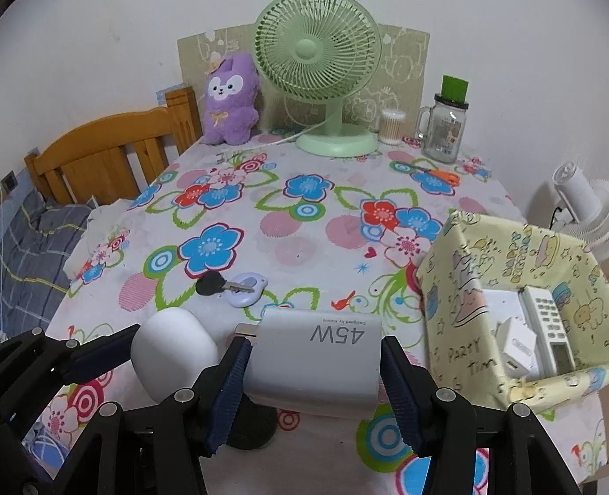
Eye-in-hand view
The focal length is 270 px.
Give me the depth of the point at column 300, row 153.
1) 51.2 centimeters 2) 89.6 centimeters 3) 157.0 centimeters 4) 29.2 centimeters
1)
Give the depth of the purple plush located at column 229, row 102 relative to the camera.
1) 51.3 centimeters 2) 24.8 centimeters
1)
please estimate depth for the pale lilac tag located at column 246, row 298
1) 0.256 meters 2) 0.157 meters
1)
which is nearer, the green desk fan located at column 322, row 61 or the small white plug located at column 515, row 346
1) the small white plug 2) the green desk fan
1)
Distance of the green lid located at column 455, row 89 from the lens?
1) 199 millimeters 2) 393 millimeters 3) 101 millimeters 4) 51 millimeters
2)
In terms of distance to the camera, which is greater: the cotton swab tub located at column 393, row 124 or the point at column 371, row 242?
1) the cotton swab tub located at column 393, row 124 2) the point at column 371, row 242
1)
